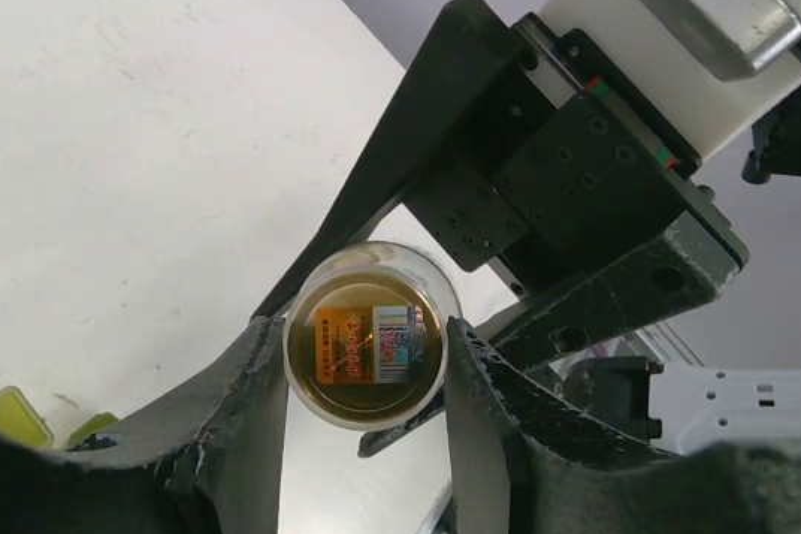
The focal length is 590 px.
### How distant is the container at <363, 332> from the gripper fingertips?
About 0.011 m.

